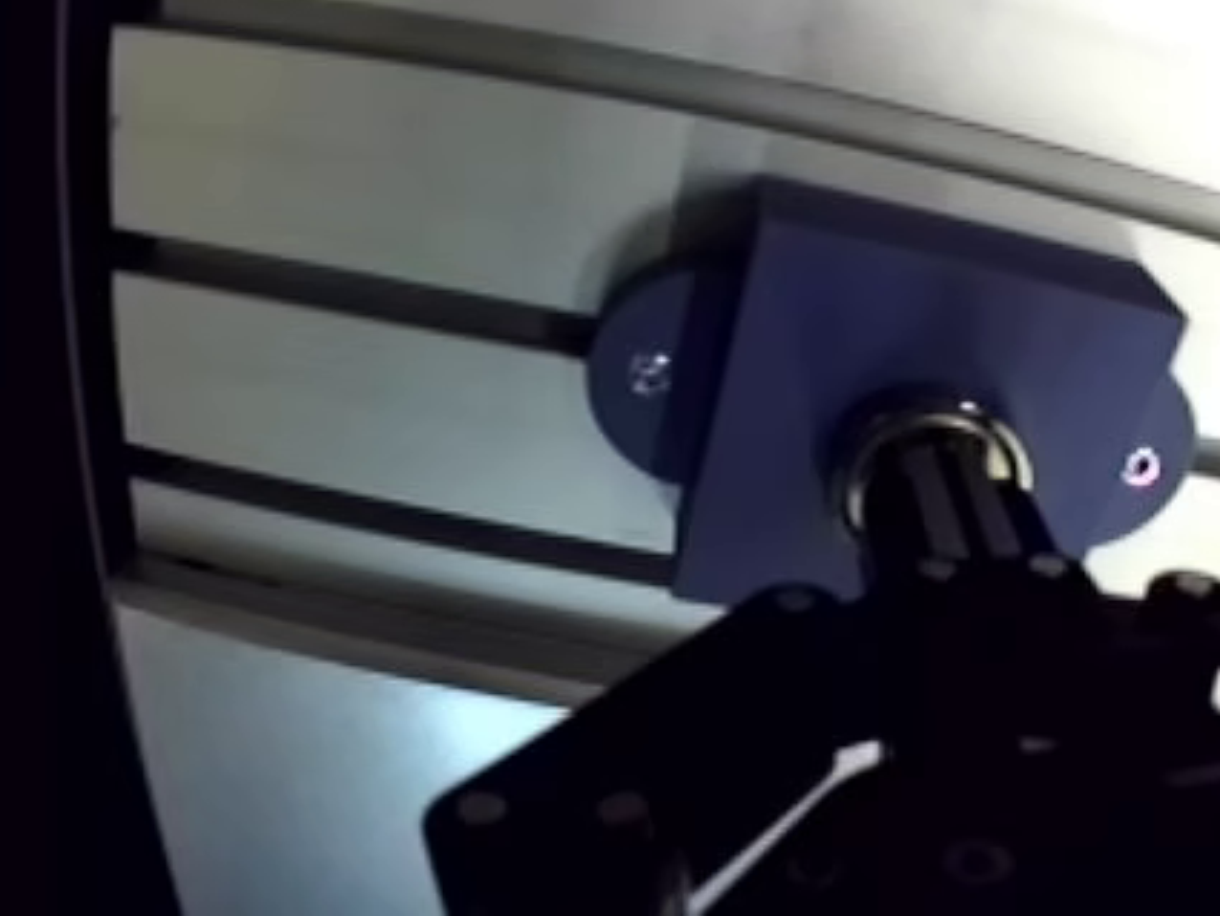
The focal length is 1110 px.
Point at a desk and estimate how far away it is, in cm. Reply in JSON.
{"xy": [368, 136], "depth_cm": 18.4}
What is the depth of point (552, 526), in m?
0.22
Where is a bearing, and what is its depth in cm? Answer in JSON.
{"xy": [922, 417], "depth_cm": 17.8}
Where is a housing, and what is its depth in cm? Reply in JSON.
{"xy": [785, 354], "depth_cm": 17.8}
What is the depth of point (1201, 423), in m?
0.21
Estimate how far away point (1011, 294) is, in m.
0.17
